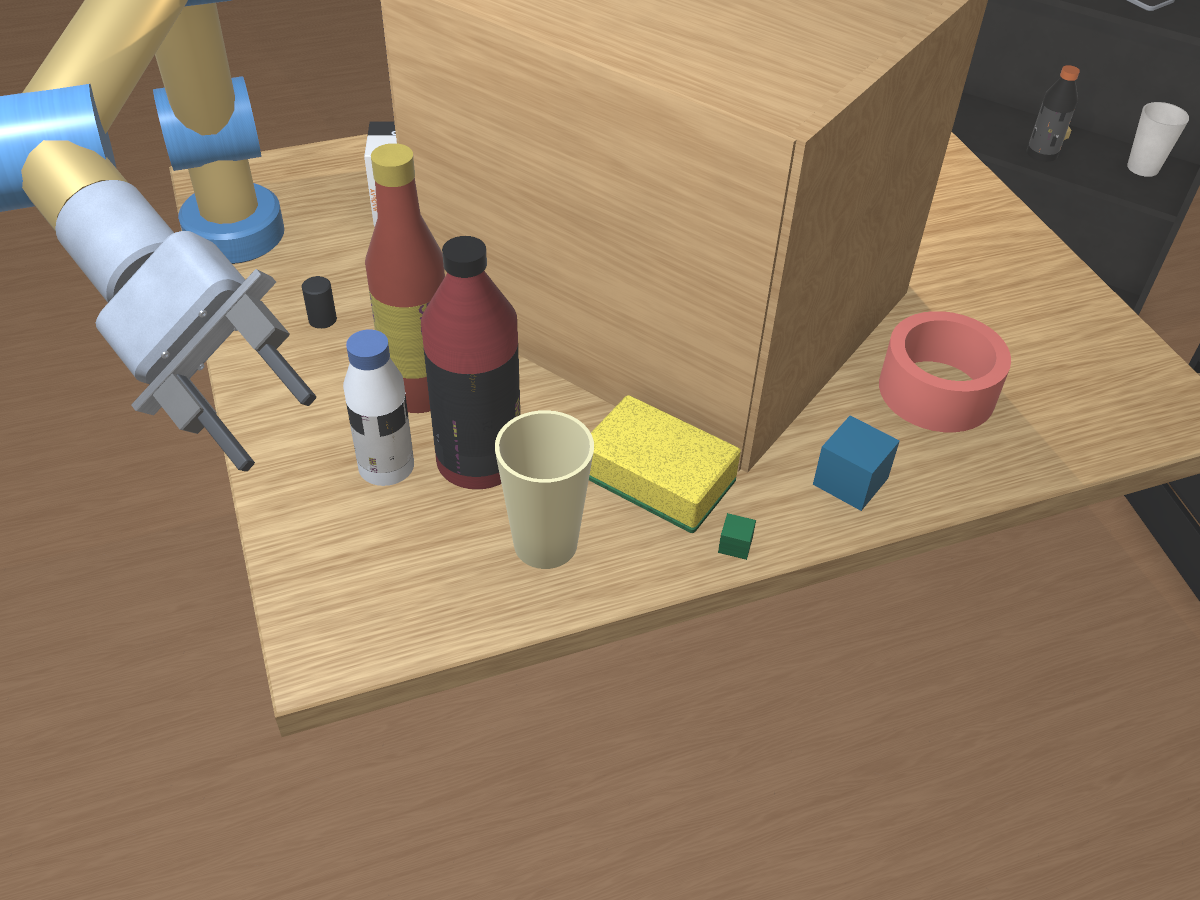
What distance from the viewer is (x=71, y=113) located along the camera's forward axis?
74.8cm

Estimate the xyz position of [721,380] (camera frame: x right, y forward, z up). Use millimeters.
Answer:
(93, 899, 53)

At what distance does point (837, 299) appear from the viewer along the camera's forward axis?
93.7cm

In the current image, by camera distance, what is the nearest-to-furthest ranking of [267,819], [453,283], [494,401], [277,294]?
[453,283]
[494,401]
[277,294]
[267,819]

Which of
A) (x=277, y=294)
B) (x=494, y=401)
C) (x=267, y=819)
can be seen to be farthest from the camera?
(x=267, y=819)

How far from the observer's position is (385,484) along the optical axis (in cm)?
93.0

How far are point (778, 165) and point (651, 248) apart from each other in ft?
0.461

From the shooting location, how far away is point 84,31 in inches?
30.96

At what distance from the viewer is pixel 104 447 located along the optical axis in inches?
81.82

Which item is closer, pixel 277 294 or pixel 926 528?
pixel 926 528

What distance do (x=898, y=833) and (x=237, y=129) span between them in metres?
1.242

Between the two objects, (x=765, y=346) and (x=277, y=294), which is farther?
(x=277, y=294)

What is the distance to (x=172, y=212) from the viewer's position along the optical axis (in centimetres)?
255.7

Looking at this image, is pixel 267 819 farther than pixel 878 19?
Yes

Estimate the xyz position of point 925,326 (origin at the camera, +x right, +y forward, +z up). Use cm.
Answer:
(28.1, 101.6, 10.7)

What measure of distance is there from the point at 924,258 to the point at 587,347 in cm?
38.7

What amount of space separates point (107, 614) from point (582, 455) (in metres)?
1.276

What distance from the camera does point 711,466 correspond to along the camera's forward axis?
0.903 m

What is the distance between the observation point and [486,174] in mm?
923

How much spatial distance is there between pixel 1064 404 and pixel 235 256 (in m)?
0.764

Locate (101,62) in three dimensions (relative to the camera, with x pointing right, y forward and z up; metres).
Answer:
(-0.332, 0.783, 0.258)

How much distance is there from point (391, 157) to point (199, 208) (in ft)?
1.147

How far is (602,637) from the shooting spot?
0.860 metres
